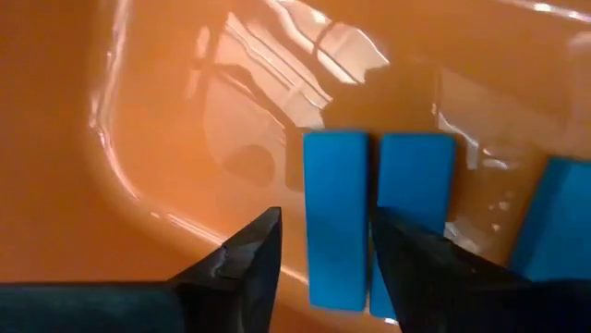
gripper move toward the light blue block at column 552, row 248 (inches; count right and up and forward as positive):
(2.9, -0.2, -0.5)
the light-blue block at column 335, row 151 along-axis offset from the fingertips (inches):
0.4
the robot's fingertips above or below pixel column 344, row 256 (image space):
above
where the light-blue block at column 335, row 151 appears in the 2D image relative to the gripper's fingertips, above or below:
above
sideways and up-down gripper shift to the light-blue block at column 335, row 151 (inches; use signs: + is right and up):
(0.1, 0.9)
